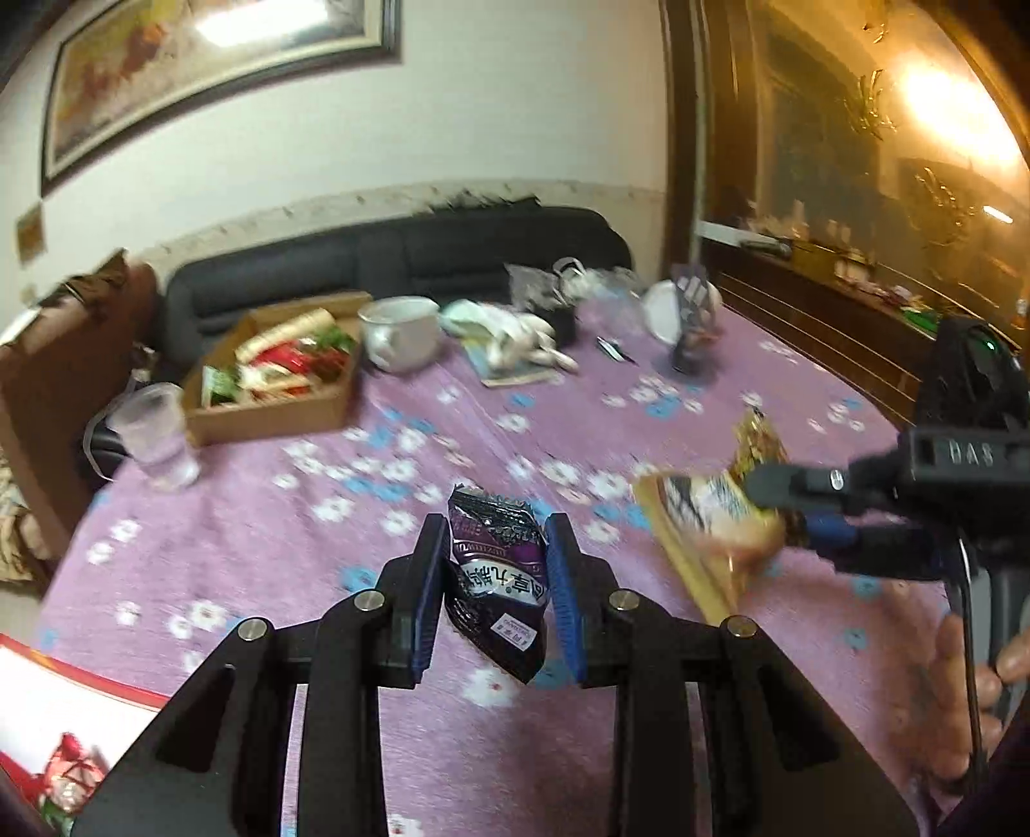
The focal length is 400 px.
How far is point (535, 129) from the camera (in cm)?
131.9
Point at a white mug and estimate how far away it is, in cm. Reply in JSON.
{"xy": [400, 331], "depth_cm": 39.1}
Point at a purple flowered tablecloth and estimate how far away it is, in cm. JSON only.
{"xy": [309, 534], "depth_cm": 23.3}
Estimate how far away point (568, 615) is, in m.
0.076
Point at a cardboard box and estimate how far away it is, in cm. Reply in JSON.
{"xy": [270, 380], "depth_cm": 38.5}
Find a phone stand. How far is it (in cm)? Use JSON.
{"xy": [692, 321], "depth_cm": 39.8}
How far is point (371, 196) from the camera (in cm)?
132.1
